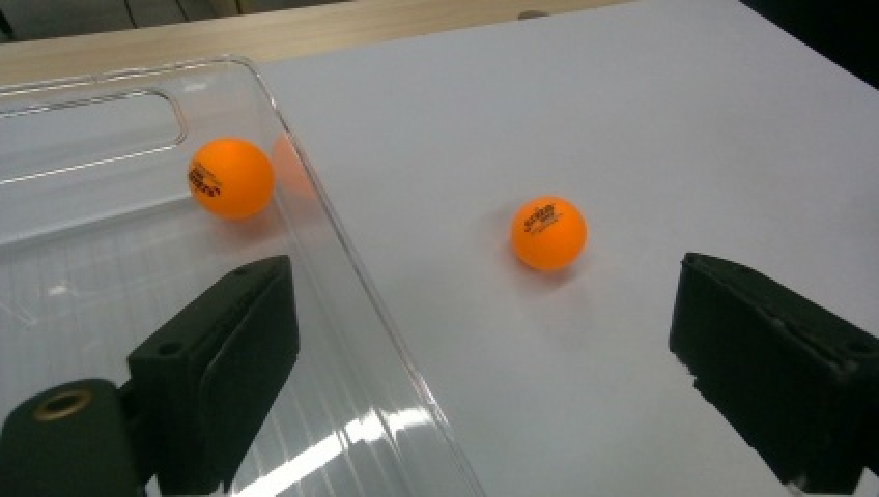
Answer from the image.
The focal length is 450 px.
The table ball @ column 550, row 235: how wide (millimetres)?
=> about 38 millimetres
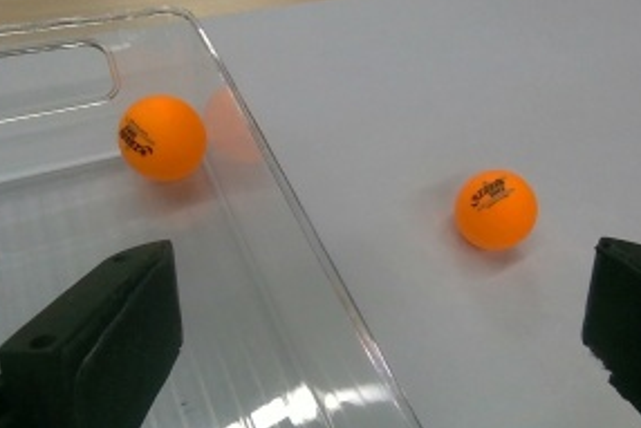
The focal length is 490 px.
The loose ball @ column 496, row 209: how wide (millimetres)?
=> about 38 millimetres
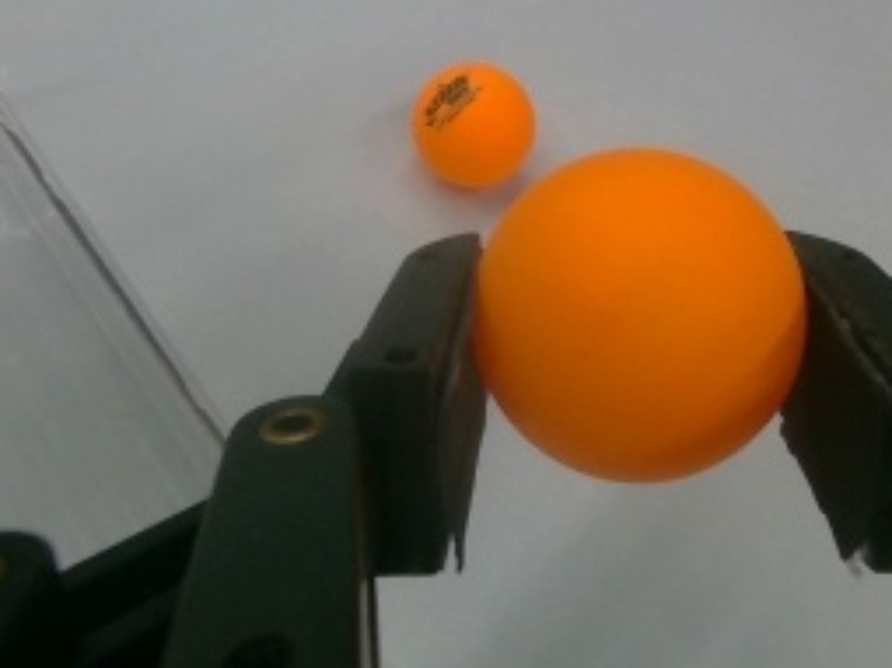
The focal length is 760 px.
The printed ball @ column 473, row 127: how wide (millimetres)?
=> about 37 millimetres
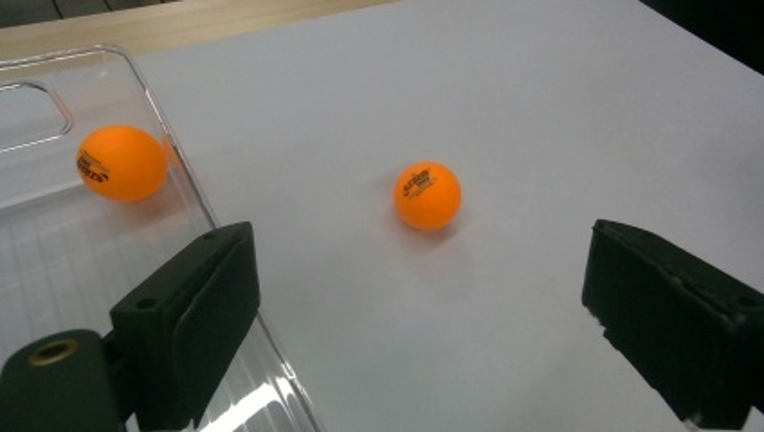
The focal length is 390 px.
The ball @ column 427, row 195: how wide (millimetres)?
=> about 38 millimetres
